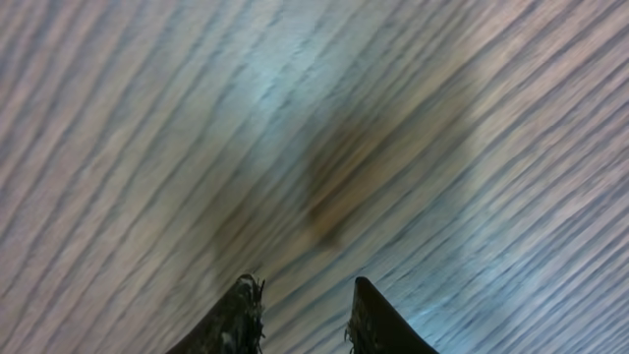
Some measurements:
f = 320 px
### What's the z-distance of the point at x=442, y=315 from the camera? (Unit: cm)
12.2 cm

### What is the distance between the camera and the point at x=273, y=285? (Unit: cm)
12.4 cm

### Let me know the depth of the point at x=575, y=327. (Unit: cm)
12.0 cm

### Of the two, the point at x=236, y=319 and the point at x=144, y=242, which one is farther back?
The point at x=144, y=242

